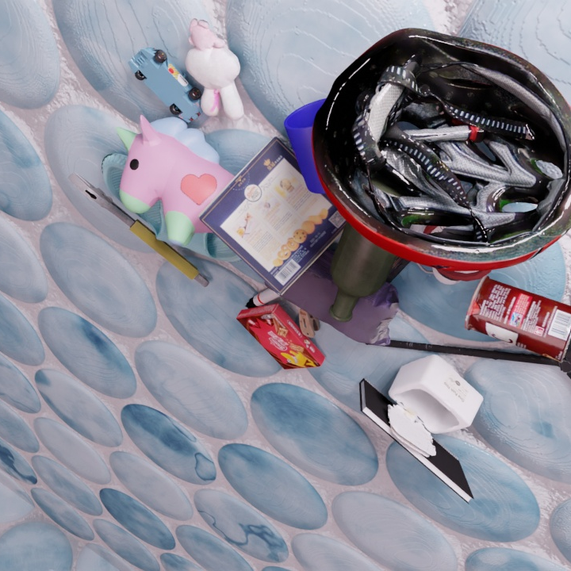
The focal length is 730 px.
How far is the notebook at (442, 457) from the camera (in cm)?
109.7
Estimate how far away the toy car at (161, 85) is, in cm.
94.1
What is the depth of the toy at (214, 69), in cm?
88.6
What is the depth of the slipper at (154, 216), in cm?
108.8
